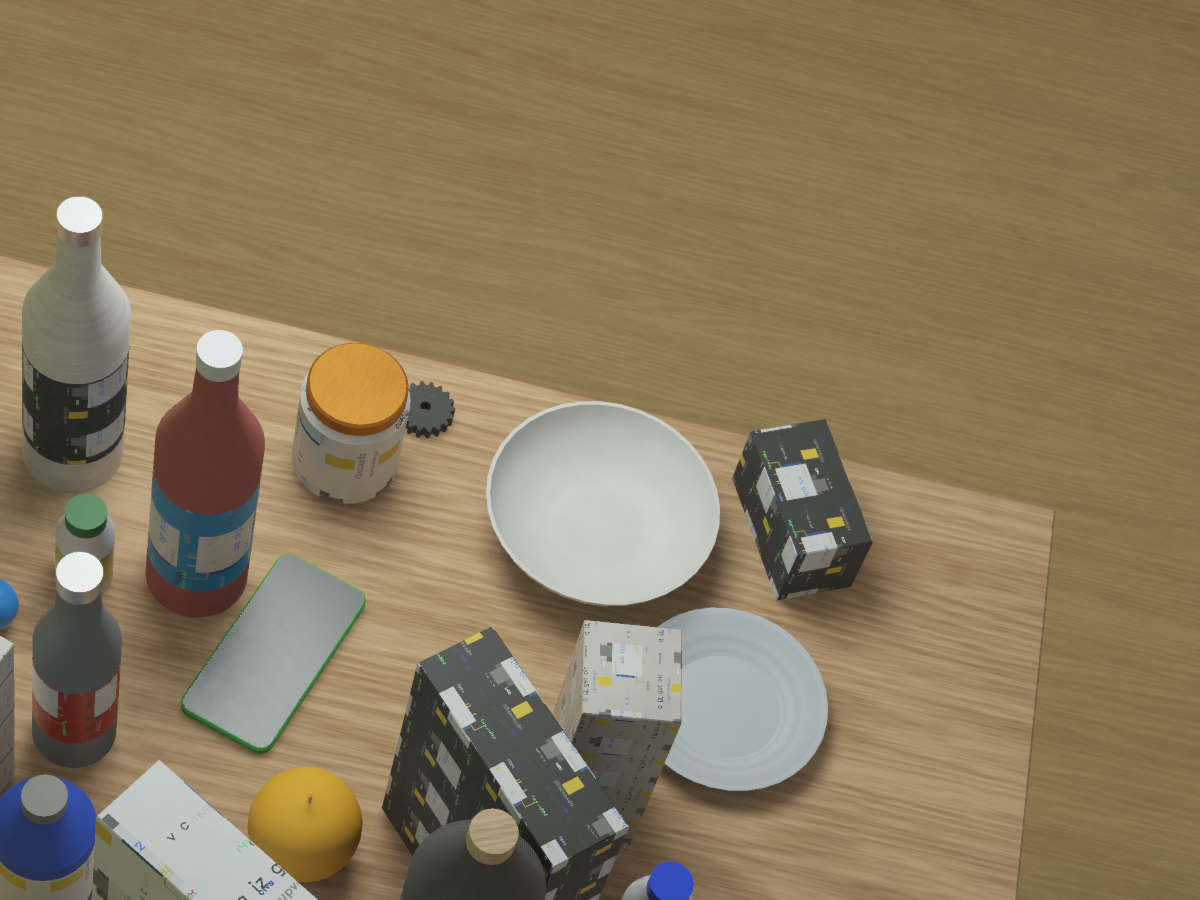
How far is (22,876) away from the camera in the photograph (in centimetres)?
190.4

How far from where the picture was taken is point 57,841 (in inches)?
74.40

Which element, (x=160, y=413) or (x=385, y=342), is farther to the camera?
(x=385, y=342)

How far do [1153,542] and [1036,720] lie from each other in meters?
0.28

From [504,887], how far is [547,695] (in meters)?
0.40

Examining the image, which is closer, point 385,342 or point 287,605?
point 287,605

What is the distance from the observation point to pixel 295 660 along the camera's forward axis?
211.3 centimetres

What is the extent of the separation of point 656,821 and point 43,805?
0.47m

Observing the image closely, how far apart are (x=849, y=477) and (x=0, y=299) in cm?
68.6

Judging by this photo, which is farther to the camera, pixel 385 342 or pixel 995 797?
pixel 385 342

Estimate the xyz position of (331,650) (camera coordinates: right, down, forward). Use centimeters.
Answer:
(-19.9, 14.8, 212.3)

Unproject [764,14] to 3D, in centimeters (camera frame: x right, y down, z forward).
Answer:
(20.0, -52.9, 347.9)

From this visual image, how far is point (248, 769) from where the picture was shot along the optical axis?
2.07m

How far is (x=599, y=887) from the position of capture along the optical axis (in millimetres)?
1921

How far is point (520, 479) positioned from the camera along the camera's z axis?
222.0cm

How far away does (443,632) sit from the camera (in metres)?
2.16

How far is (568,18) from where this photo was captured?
134.75 inches
